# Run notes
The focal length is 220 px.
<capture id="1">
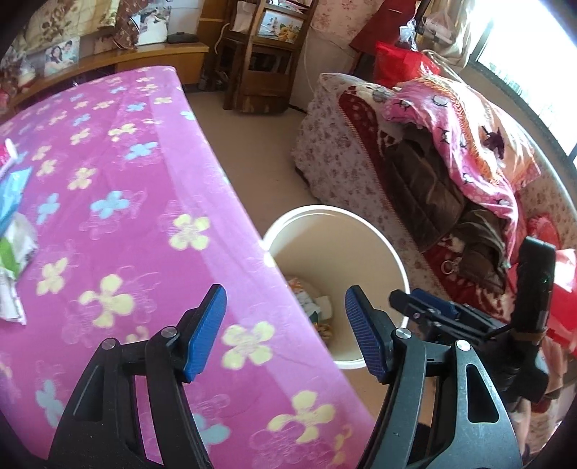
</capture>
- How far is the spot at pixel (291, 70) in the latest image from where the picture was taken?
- Estimated at 113.0 cm.
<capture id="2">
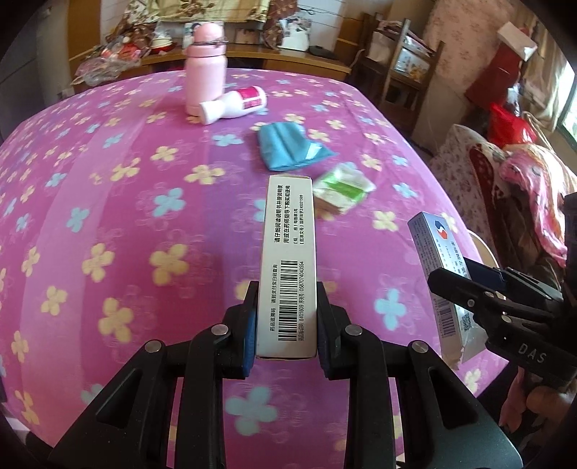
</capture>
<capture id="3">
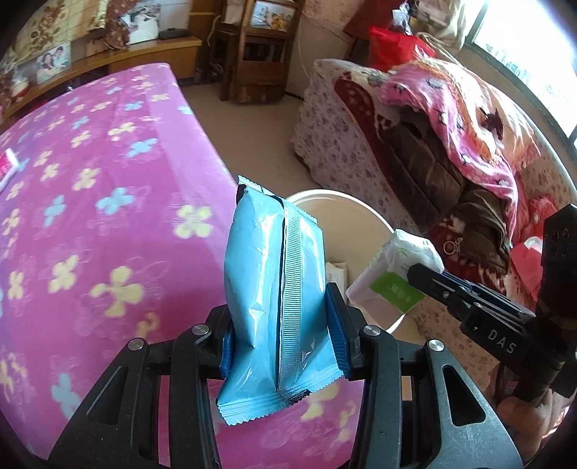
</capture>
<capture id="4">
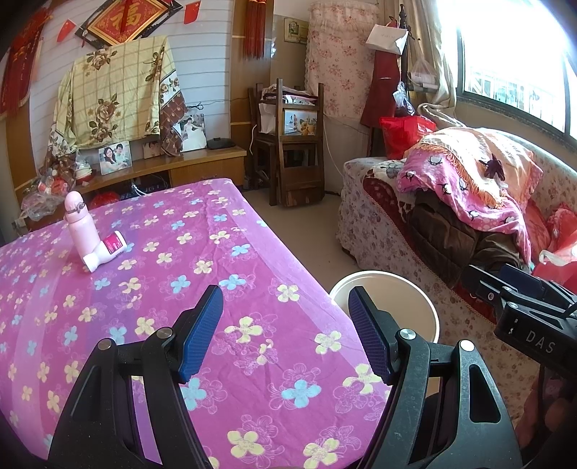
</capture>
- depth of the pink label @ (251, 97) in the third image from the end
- Looks like 31.0 cm.
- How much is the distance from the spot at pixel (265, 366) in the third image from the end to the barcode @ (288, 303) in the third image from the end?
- My estimate is 8.7 cm.
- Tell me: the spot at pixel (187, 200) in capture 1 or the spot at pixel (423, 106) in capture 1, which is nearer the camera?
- The spot at pixel (187, 200) in capture 1 sits closer.
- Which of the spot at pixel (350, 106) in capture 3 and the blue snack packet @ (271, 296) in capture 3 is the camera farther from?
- My answer is the spot at pixel (350, 106) in capture 3.
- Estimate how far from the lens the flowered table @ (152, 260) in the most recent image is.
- Close to 40.0 cm.
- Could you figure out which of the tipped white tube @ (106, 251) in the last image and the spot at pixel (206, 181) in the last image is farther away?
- Probably the spot at pixel (206, 181) in the last image.
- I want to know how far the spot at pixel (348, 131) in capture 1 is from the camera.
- 65.0 cm.
